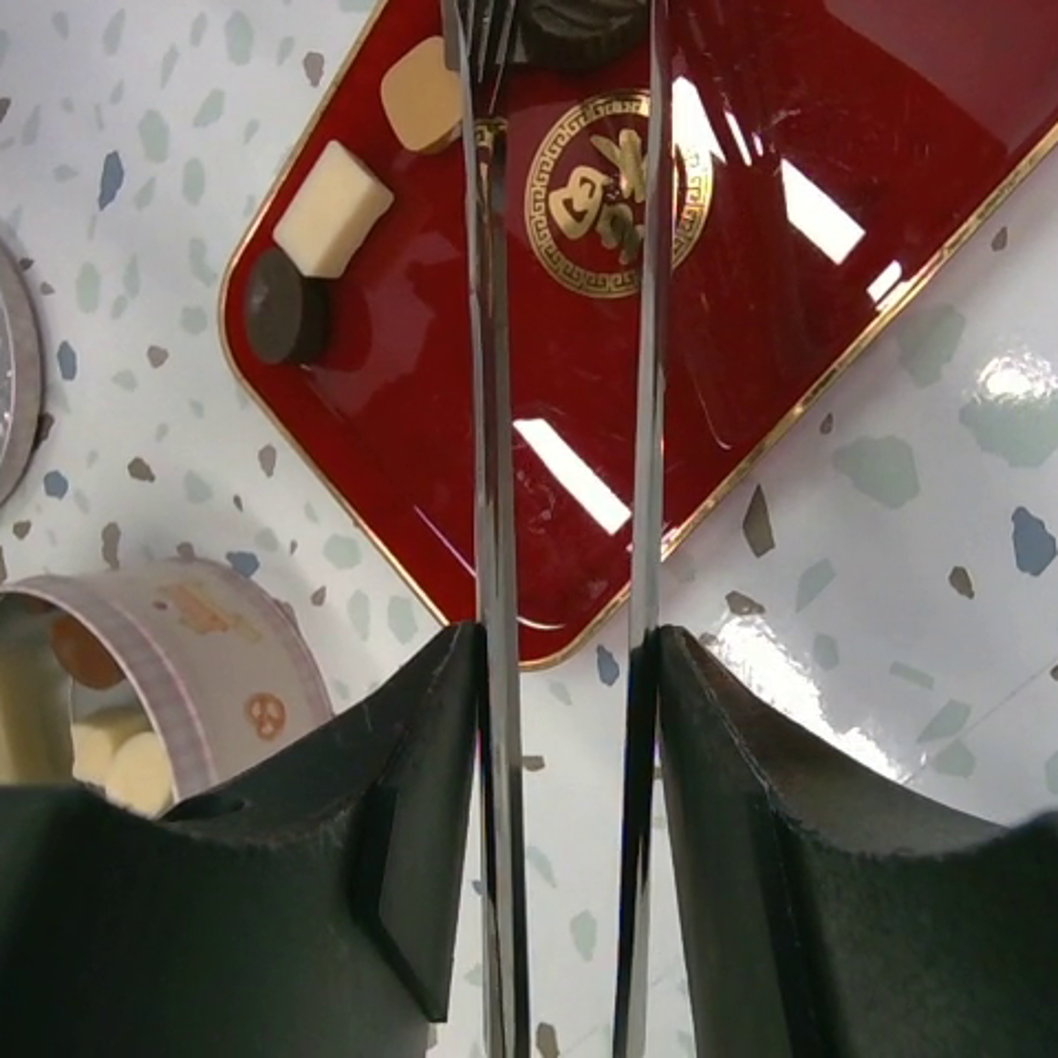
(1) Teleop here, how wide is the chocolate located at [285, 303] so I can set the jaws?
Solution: 2.6 cm.
